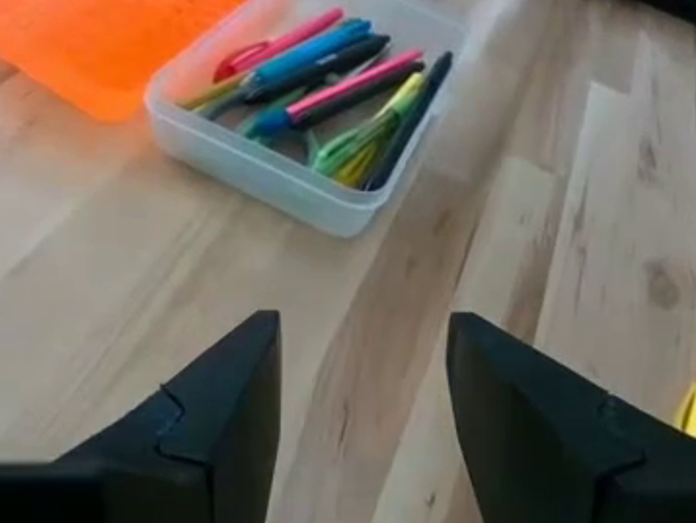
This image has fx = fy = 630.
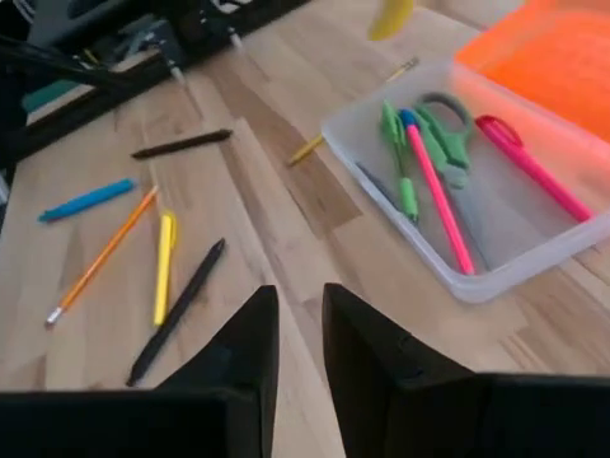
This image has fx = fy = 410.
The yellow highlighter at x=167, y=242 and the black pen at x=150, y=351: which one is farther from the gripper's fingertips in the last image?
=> yellow highlighter
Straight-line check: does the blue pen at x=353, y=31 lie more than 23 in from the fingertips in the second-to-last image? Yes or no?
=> no
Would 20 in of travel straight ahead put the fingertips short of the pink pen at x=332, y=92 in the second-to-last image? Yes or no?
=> no
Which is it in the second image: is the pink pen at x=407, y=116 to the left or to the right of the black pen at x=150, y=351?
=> right
